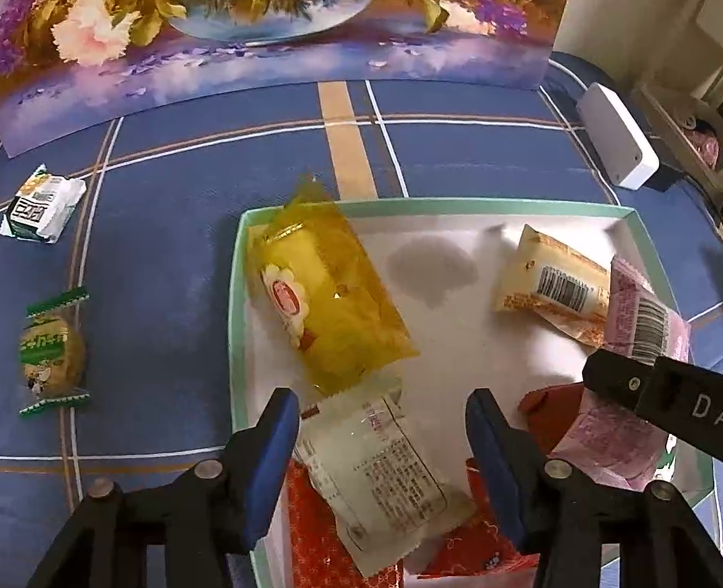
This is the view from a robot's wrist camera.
How far from the camera would you say the spot at pixel [585, 228] is? Give it in m.
~0.258 meters

If I'm looking through this camera, how far away is the spot at pixel [403, 374]? Give it in m.
~0.202 meters

Report the depth value at the spot at pixel [265, 322]. Give it in m.
~0.206 meters

Tell me how much more distant the spot at pixel [150, 41] is than the spot at pixel [543, 436]. Give it in m.
~0.055 meters

